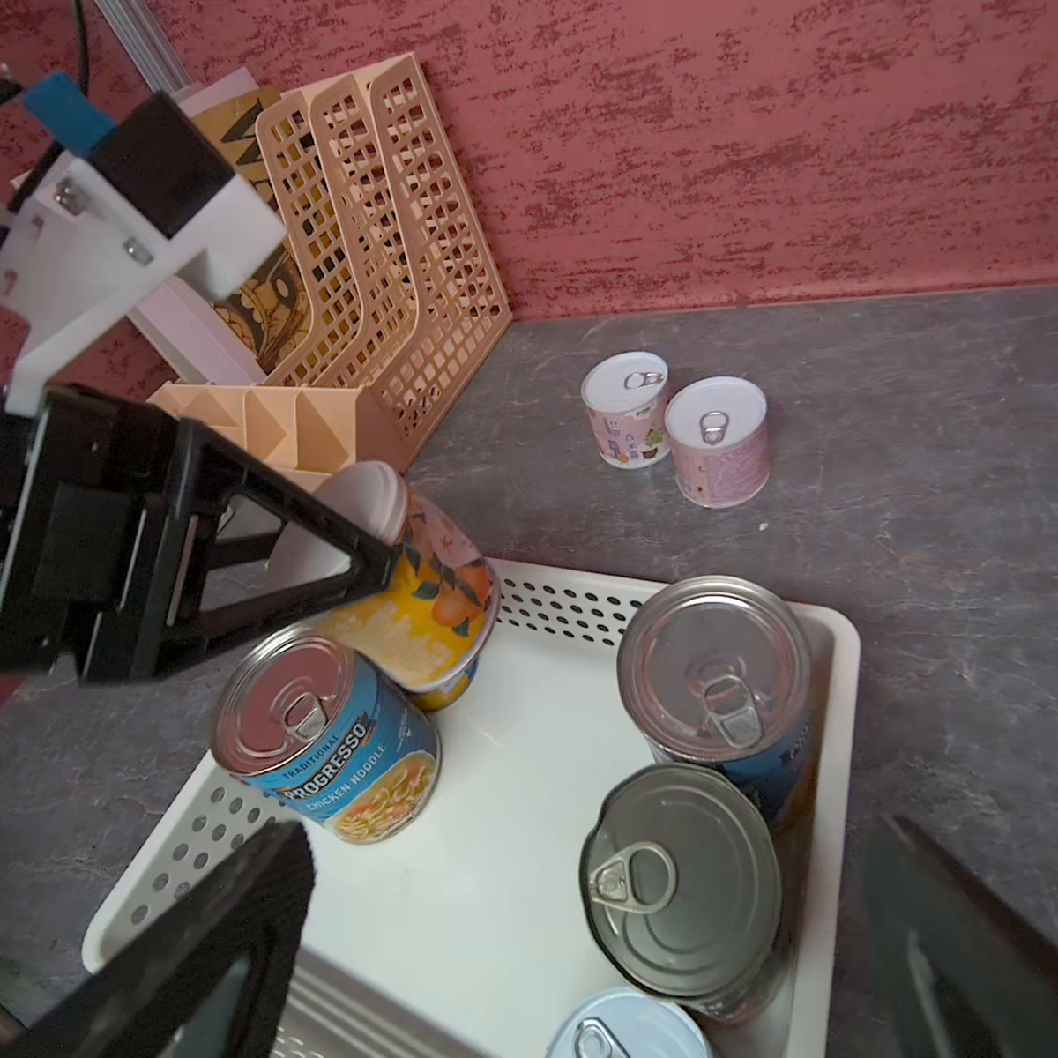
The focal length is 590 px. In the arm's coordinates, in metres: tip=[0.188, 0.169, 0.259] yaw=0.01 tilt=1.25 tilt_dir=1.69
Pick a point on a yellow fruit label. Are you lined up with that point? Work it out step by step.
Yellow fruit label: at (443, 584)
Going straight down, the gripper lands at: (707, 1004)
Error right in the picture: about -0.078 m
Error up in the picture: about 0.120 m
Picture right, in the arm's axes = (cos(yaw), sin(yaw)) = (cos(0.01), sin(0.01)) = (1.000, 0.010)
Picture up, in the arm's axes = (-sin(yaw), cos(yaw)) = (-0.010, 1.000)
Move = error right * picture right + error up * picture up = -0.078 * (1.000, 0.010) + 0.120 * (-0.010, 1.000) = (-0.079, 0.119) m
Goal = tip + move = (0.188, 0.169) + (-0.079, 0.119) = (0.109, 0.288) m
Distance to move = sqrt((-0.079)^2 + 0.119^2) = 0.143 m
Lined up (within 0.02 m)? 0.143 >= 0.02, so no
